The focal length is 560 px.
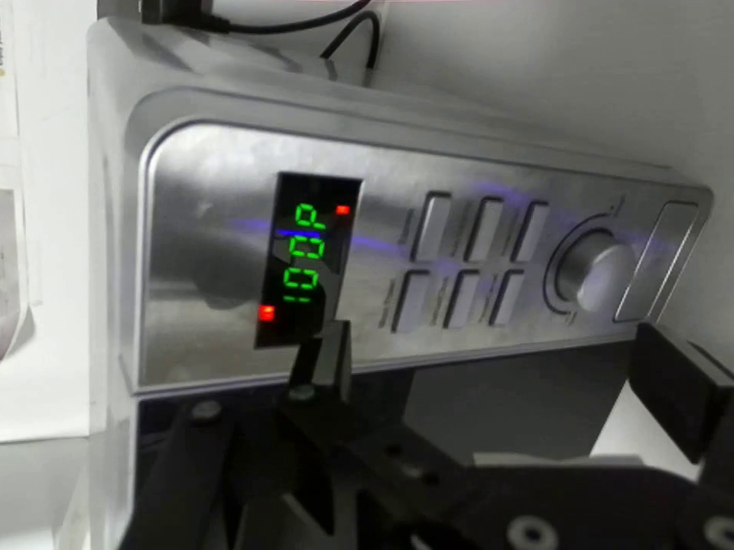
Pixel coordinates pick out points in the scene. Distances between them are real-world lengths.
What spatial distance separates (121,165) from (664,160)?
242mm

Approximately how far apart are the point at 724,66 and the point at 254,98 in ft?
0.703

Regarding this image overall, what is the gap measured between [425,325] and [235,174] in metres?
0.084

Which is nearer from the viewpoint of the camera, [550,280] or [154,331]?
[154,331]

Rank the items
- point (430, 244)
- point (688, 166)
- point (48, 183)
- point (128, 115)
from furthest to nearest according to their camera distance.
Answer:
point (48, 183) → point (688, 166) → point (430, 244) → point (128, 115)

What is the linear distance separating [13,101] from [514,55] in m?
0.371

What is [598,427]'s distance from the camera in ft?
0.944

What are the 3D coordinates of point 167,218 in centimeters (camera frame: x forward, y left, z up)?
(13.7, 4.8, 1.4)

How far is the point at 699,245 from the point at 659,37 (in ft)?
0.346

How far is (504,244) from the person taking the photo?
189 millimetres

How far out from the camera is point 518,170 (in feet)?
0.582

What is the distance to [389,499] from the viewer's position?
8.5 centimetres

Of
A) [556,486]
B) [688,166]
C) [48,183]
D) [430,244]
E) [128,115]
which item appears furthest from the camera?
[48,183]

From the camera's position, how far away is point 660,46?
269 millimetres

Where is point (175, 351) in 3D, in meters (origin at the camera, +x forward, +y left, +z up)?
(0.153, 0.051, -0.021)

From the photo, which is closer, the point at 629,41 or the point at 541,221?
the point at 541,221

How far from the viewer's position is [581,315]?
8.99 inches

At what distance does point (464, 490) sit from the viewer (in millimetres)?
82

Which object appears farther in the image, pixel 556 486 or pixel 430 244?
pixel 430 244

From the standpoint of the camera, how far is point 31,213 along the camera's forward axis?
481 mm

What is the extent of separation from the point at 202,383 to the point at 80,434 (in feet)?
1.707

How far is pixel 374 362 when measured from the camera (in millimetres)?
189

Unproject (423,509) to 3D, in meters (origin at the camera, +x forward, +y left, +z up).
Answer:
(0.079, -0.008, -0.033)
